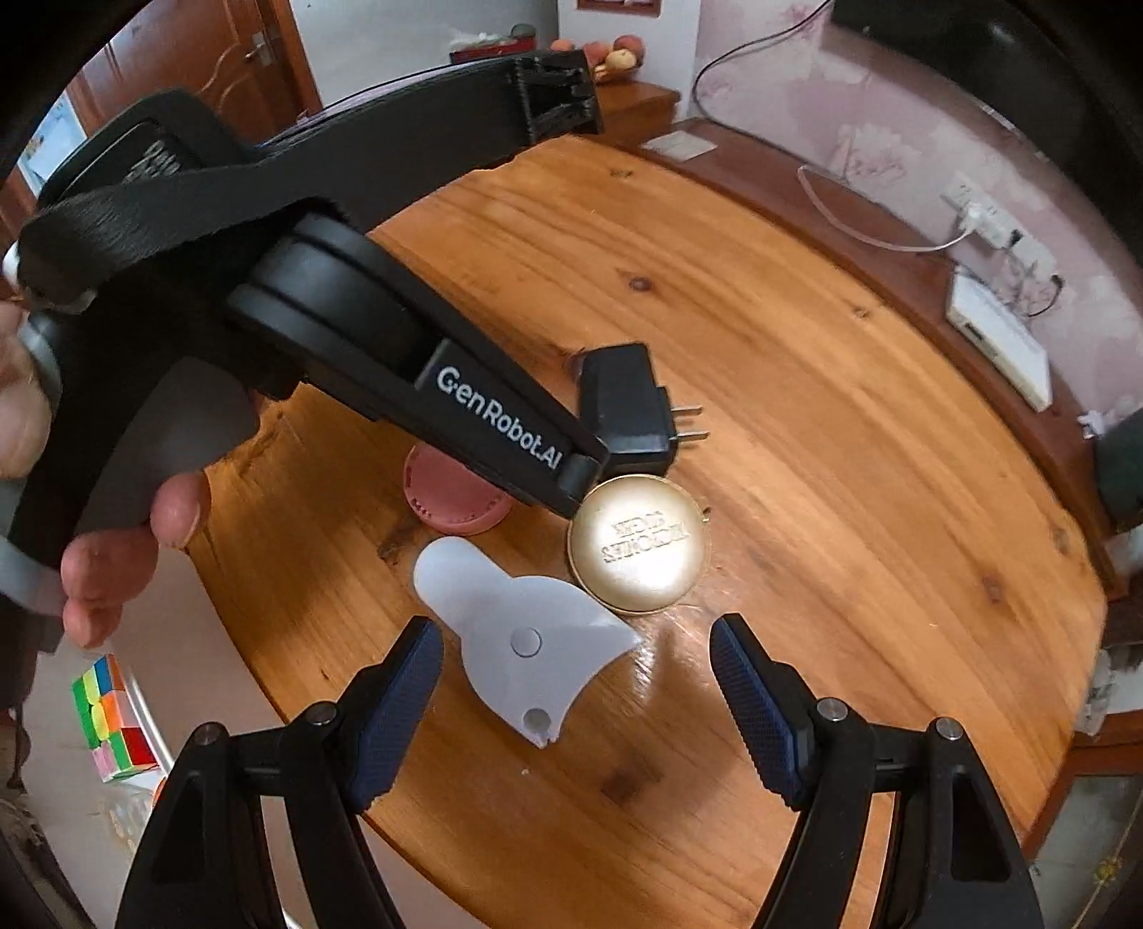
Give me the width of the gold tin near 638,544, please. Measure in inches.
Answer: 2.0 inches
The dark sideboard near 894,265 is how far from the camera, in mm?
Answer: 647 millimeters
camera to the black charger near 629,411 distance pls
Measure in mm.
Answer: 168 millimeters
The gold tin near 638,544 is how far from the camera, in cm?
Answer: 15.9 centimeters
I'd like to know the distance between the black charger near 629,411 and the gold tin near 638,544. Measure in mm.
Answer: 51 millimeters
